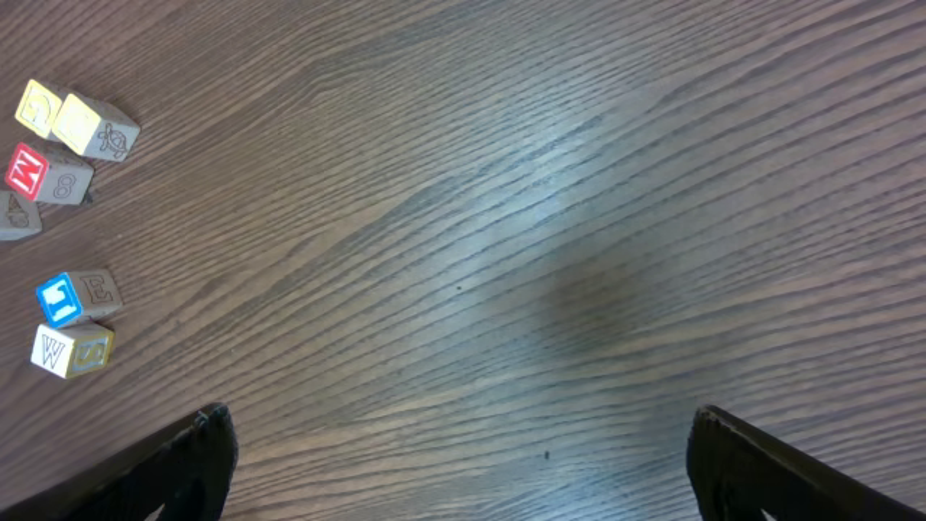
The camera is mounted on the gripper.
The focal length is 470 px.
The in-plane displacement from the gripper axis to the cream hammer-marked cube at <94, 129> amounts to 0.233 m to the left and 0.023 m up.
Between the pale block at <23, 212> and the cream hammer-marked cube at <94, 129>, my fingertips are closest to the cream hammer-marked cube.
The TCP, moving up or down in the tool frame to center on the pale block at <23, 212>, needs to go 0.038 m down.
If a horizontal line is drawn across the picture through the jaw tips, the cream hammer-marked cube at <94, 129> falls above it.
